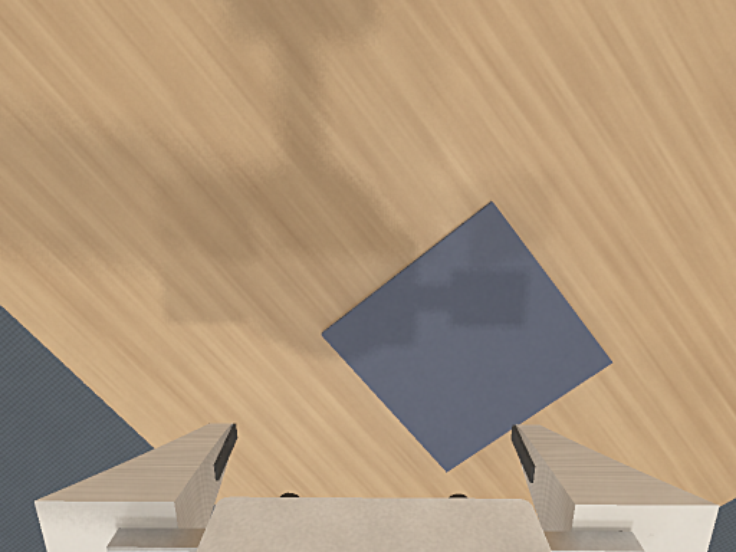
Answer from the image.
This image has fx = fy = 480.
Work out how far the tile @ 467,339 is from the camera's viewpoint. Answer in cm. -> 22.0 centimetres
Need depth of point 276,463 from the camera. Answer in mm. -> 244 millimetres
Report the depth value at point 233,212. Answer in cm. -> 20.8 centimetres
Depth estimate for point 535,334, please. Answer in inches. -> 8.6 inches
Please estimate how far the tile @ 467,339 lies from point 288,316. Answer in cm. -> 8.4 centimetres
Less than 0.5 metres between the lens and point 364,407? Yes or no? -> Yes
